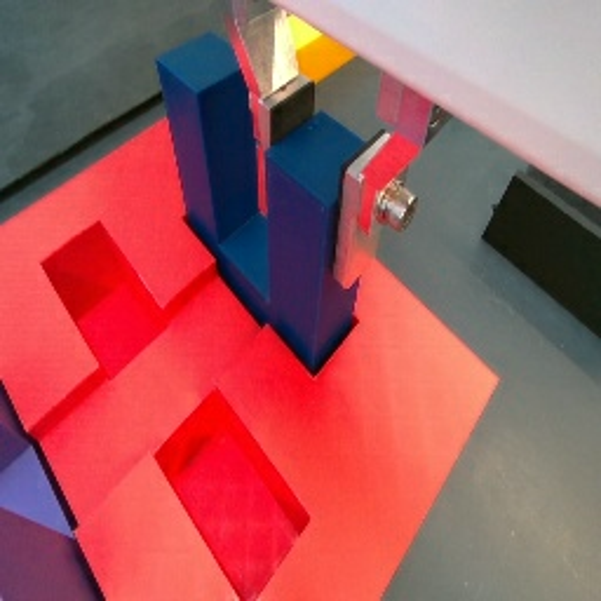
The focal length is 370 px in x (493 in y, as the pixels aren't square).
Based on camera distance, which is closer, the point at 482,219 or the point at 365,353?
the point at 365,353

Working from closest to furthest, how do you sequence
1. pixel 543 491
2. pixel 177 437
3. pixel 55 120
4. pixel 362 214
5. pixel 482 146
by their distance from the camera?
pixel 362 214
pixel 177 437
pixel 543 491
pixel 55 120
pixel 482 146

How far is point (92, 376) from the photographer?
0.17m

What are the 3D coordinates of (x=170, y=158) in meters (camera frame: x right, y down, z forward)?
(-0.077, -0.068, 0.228)

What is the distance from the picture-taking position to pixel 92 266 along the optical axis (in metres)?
0.22

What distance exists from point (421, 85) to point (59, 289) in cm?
20.9

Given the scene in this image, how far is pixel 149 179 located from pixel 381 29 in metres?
0.18

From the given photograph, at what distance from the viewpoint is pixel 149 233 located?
0.664 feet

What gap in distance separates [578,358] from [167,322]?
262 mm

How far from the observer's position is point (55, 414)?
0.530ft

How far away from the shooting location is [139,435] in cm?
16.5

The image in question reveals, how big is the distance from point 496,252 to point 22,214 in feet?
1.04

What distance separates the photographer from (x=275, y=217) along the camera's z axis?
5.65 inches

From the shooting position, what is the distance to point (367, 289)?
19.3cm

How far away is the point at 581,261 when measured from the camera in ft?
0.78

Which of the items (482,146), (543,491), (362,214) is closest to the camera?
(362,214)

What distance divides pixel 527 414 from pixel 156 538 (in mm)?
214

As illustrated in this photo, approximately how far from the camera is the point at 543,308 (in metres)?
0.26

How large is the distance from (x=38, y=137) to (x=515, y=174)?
0.35 meters

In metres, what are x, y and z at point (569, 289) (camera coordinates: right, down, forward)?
(0.190, -0.007, 0.251)

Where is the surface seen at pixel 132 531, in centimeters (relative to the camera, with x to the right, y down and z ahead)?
(-6.2, 6.6, 14.0)

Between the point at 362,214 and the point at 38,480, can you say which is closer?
the point at 362,214

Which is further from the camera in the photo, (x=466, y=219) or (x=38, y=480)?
(x=466, y=219)
